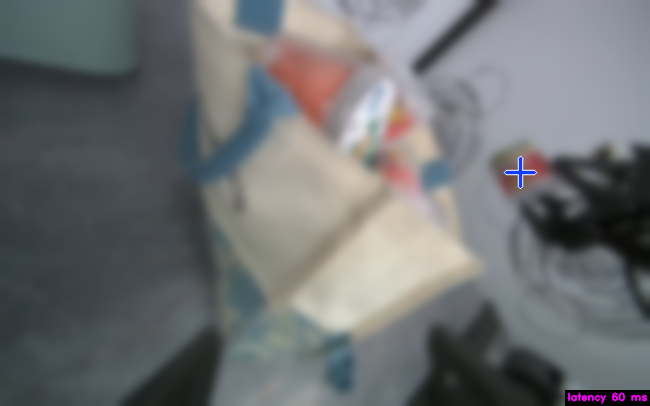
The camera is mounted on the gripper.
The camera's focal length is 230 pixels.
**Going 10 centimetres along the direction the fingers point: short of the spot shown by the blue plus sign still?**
yes

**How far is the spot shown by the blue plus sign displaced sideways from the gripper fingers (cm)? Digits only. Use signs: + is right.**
+26.6

